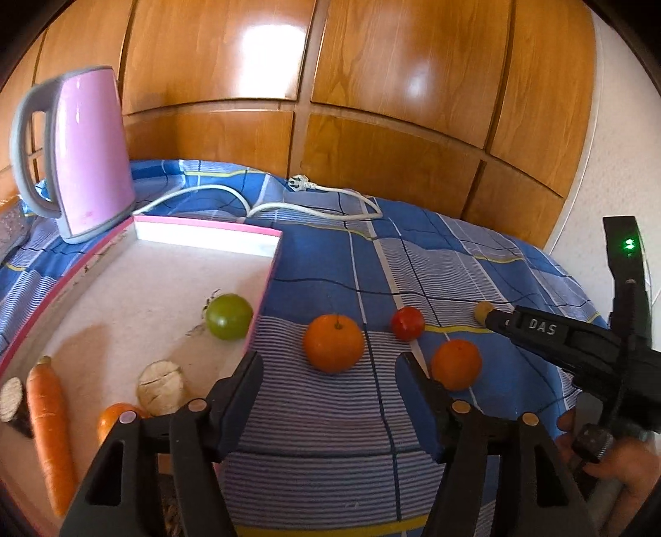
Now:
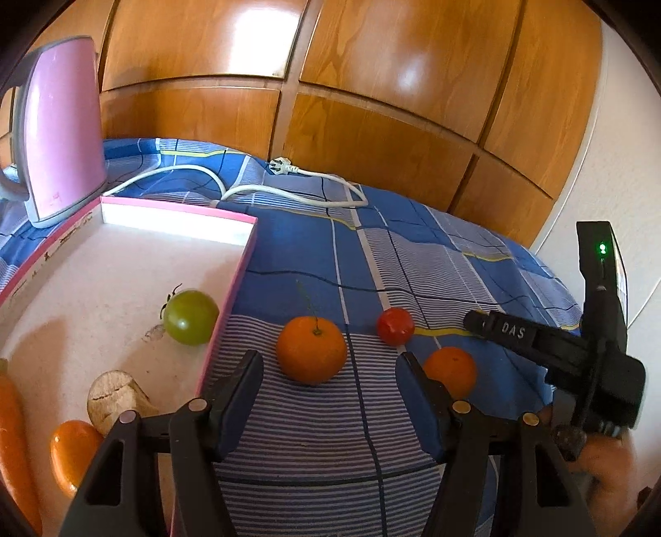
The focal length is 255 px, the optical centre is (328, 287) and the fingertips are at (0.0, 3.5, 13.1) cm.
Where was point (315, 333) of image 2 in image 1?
[336, 327]
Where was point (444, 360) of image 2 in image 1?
[450, 352]
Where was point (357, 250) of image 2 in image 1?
[374, 258]
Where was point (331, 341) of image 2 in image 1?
[351, 335]
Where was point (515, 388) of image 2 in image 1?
[525, 380]
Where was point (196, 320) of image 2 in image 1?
[234, 319]
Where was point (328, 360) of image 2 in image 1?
[348, 352]
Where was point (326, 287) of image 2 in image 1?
[346, 292]
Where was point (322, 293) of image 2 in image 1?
[342, 297]
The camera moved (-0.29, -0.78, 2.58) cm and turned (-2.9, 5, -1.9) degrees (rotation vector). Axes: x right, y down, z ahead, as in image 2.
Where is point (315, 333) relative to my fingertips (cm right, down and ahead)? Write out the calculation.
Match in image 1: (336, 327)
Lens distortion: small
With the camera's turn undone = (336, 327) rotated by (2.9, -5, 1.9) degrees = (313, 314)
Parallax in y = 314 - 333 = -19 px
Pixels from centre = 314 - 287 = 27 px
Depth = (focal length × move down - pixels from centre × move ahead) / parallax = (255 × (-0.78) - 27 × 2.58) / (-19) = (-198.9 - 69.66) / (-19) = -268.56 / (-19) = 14.1 cm
Right of the camera = (x - centre x) × depth / focal length = (315 - 328) × 14.1 / 255 = -0.7 cm
Down from the camera = (y - centre y) × depth / focal length = (333 - 287) × 14.1 / 255 = 2.5 cm
From the fingertips = (right, down, depth) - fingertips = (-0.7, 2.5, 14.1) - (0.0, 3.5, 13.1) = (-0.7, -1.0, 1.0) cm
Between the fingers? maybe
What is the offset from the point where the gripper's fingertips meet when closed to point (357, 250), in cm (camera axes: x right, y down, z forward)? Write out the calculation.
Match in image 1: (374, 258)
Lens distortion: small
With the camera's turn undone = (374, 258) rotated by (2.9, -5, 1.9) degrees = (353, 246)
Parallax in x = 353 - 357 = -4 px, too small to triangulate
Depth by eye ≈ 27.0 cm
Right of the camera ≈ 3.2 cm
Down from the camera ≈ -4.0 cm
From the fingertips = (right, down, depth) - fingertips = (3.2, -4.0, 27.0) - (0.0, 3.5, 13.1) = (3.2, -7.5, 13.9) cm
Between the fingers? no
